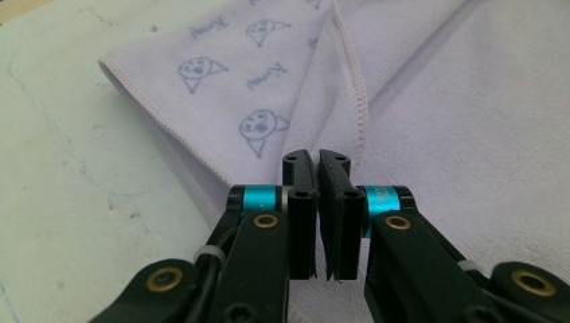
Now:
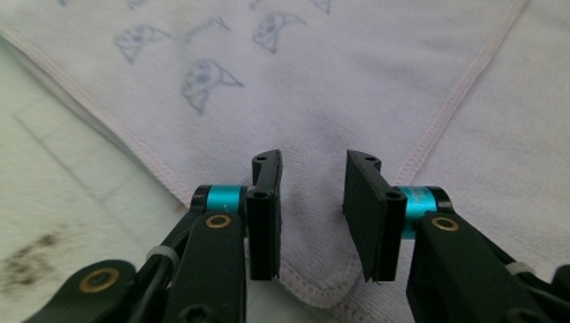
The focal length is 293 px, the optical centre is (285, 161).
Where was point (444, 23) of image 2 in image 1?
out of view
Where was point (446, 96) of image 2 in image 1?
out of view
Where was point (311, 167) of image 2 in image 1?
out of view
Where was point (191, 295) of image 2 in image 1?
on the gripper
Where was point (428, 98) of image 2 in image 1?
out of view
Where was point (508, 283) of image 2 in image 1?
on the gripper
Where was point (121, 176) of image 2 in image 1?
out of view
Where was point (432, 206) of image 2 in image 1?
on the gripper
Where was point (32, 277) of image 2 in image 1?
out of view
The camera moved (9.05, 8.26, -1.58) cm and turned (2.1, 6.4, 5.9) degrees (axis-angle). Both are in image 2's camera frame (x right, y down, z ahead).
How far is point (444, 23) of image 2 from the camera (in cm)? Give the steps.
Match in image 1: out of view, so can't triangulate
Depth ≈ 17.6 cm
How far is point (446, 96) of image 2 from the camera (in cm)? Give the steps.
Match in image 1: out of view, so can't triangulate
Depth ≈ 14.1 cm
